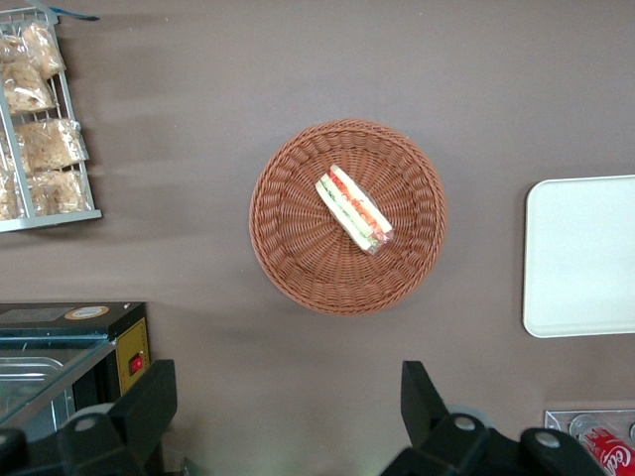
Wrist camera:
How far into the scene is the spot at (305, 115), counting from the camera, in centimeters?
60 cm.

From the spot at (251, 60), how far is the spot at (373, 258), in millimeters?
I get 362 mm.

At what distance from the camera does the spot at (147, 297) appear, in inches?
Roughly 26 in from the viewpoint.

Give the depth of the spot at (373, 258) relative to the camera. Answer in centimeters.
62 cm or so.

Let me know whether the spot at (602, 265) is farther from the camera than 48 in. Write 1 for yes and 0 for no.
0

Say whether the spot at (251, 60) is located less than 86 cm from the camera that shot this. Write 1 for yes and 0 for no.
1

